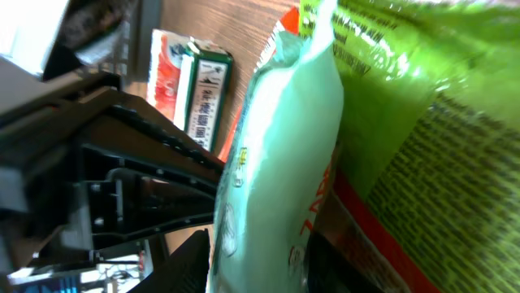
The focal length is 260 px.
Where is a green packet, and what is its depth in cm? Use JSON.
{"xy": [426, 54], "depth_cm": 6.5}
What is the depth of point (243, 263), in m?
0.07
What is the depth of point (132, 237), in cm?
12.6
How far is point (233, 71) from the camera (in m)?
0.21
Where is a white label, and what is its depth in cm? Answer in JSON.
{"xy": [210, 80], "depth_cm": 21.0}
